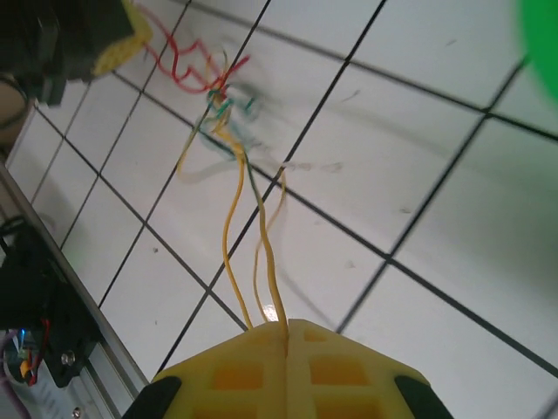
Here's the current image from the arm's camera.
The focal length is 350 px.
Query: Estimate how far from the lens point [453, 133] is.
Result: About 7.9in.
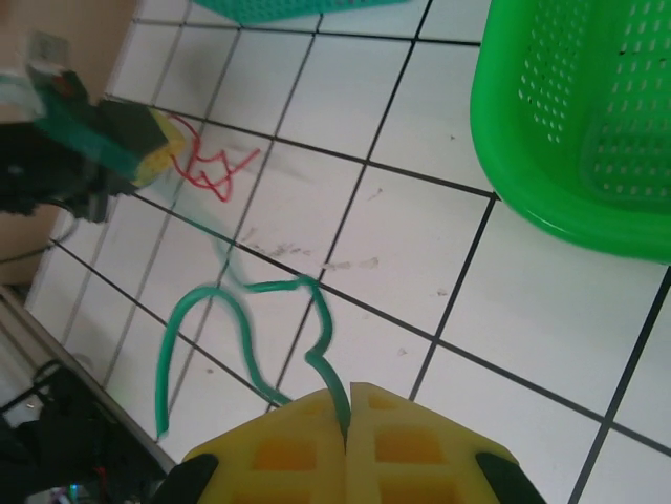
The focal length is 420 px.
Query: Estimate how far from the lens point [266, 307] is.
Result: About 13.4in.
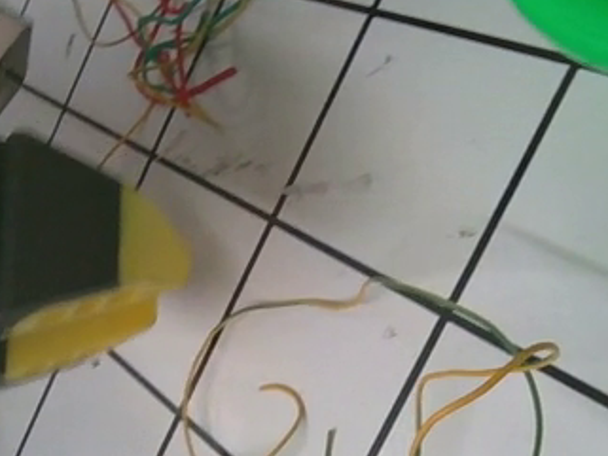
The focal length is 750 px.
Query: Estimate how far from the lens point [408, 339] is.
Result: About 11.0in.
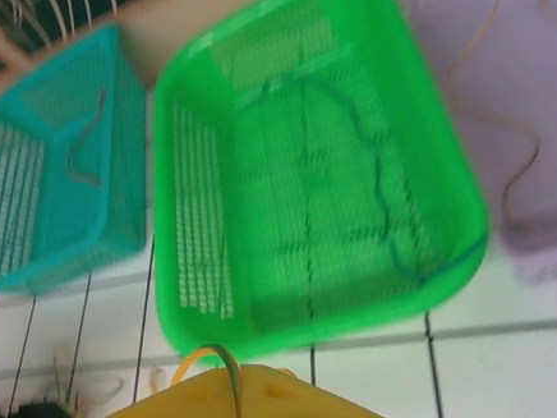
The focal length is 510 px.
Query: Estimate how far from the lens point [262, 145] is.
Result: About 22.8in.
